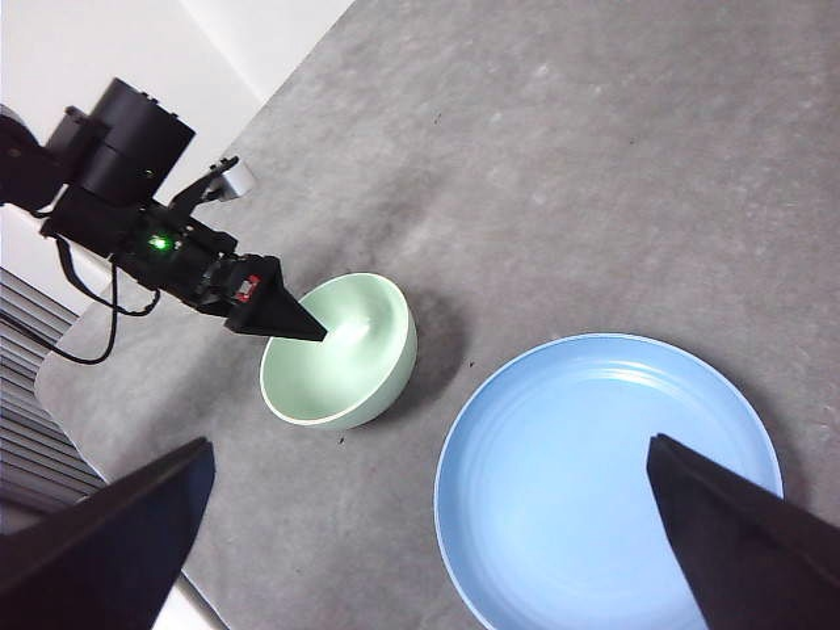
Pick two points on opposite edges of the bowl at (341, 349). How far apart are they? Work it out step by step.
Physical span ≈ 13.4 cm
Edges: (291, 423), (397, 286)
Span in the image = sqrt((397 - 291)^2 + (423 - 286)^2) = 173 px
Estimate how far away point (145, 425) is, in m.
0.596
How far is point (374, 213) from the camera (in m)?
0.627
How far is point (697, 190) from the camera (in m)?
0.462
